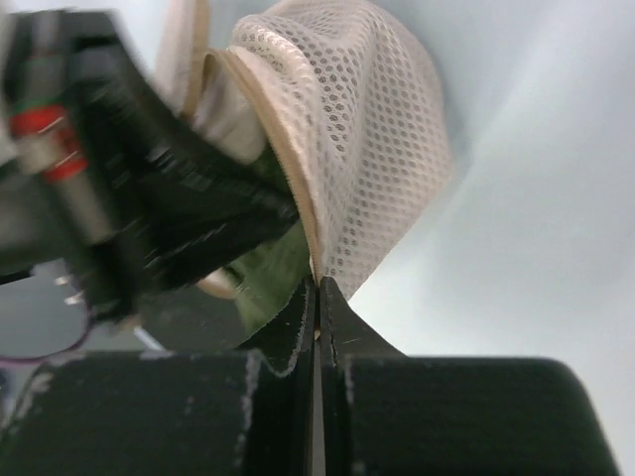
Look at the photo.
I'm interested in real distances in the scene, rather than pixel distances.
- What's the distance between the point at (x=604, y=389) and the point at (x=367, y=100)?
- Just about 19.9 centimeters.
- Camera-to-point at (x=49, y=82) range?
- Looks like 10.9 centimeters.
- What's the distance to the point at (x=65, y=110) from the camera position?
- Somewhere near 10.9 centimeters.
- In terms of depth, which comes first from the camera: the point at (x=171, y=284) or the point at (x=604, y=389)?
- The point at (x=171, y=284) is nearer the lens.
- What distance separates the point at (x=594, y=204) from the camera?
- It's about 19.1 centimeters away.
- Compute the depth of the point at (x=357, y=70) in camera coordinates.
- It's 15.6 centimeters away.
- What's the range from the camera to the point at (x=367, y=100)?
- Somewhere near 16.8 centimeters.
